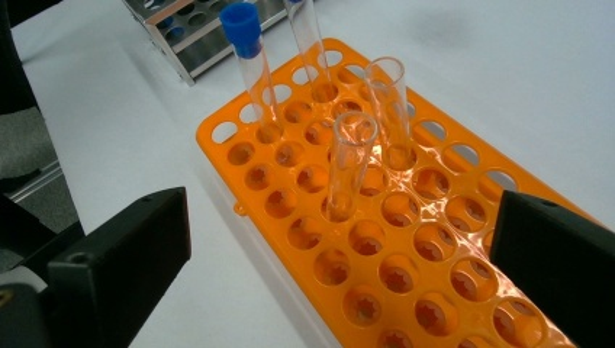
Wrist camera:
Range to the spot at pixel (324, 231) (inches)? Reply in plain English.
Answer:
The camera is 6.4 inches from the spot at pixel (324, 231).
From where this photo was taken, how far away is the blue-capped tube at (250, 65) (inches)? Reply in plain English.
Answer:
I'd estimate 5.9 inches.
From where this photo was taken, how far away is the spot at pixel (389, 31) (inches)? Reply in plain English.
Answer:
Maybe 11.5 inches.
Answer this for the image: the spot at pixel (305, 241) closer to the camera than the spot at pixel (138, 87)? Write 1 for yes and 0 for no.
Answer:
1
Given the spot at pixel (97, 150) and the spot at pixel (300, 248), return the one closer to the camera. Reply in plain English.
Answer:
the spot at pixel (300, 248)
